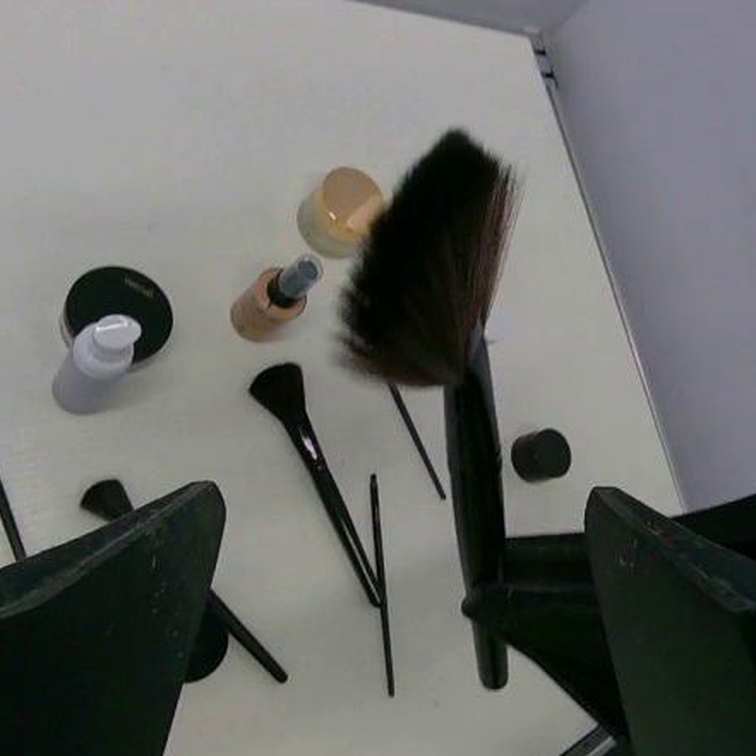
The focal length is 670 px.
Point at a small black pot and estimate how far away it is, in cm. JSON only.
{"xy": [540, 453], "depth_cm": 58.1}
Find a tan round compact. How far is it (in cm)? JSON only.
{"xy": [340, 206], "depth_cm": 49.4}
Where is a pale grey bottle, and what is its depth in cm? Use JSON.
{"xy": [96, 364], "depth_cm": 33.8}
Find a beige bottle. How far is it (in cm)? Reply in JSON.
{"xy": [273, 300], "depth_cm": 43.5}
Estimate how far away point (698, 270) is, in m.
0.73
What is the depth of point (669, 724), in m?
0.10
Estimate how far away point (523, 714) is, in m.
0.55
